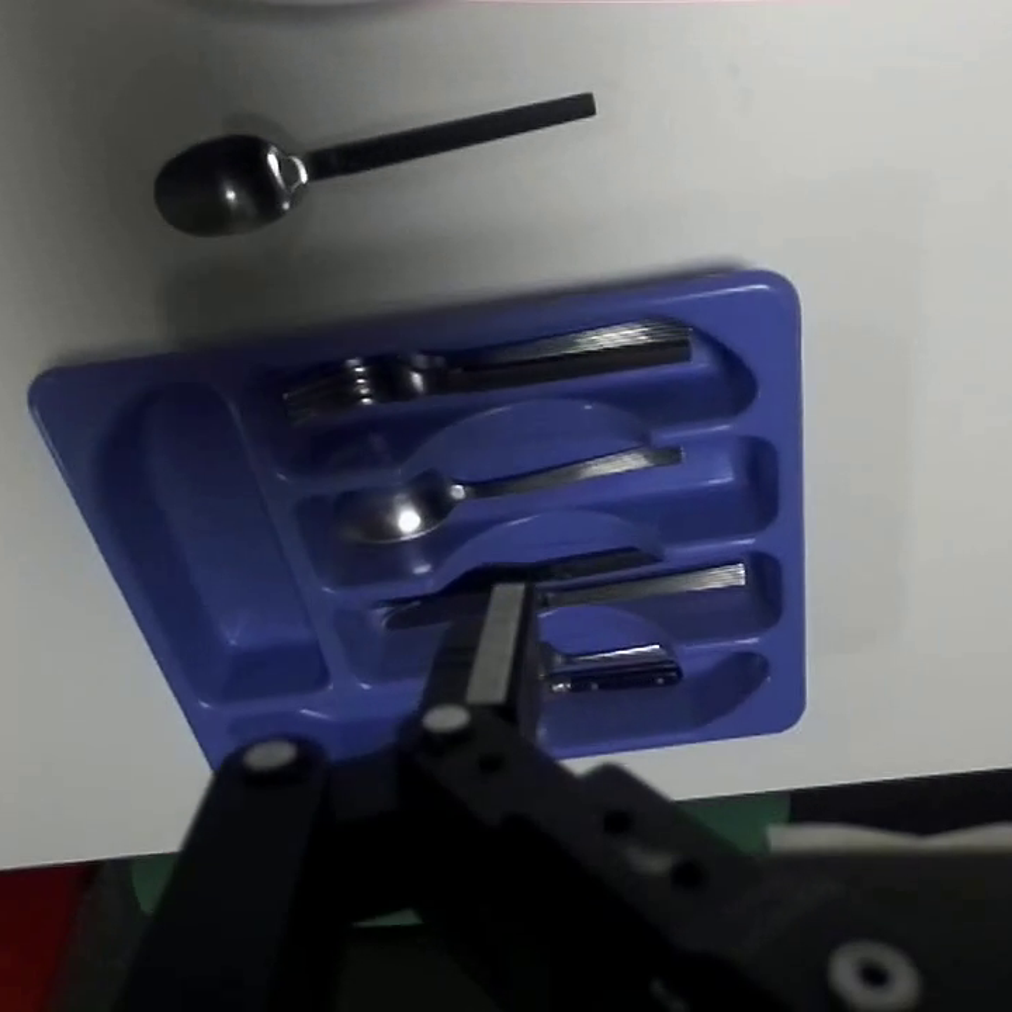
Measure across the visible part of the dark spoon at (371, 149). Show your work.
Real size ≈ 19.1 cm
Endpoints: (156, 203), (591, 95)
Size in pixels = √((591 - 156)² + (203 - 95)²) = 448 px
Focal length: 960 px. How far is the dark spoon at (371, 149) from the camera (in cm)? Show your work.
Distance = focal length · real size / size in pixels = 960 · 19.1 / 448 = 40.9 cm
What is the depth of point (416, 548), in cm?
51.4
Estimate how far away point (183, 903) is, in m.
0.086
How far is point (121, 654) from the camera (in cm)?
56.5
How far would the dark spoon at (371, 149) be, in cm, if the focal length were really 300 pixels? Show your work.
Distance = focal length · real size / size in pixels = 300 · 19.1 / 448 = 12.8 cm
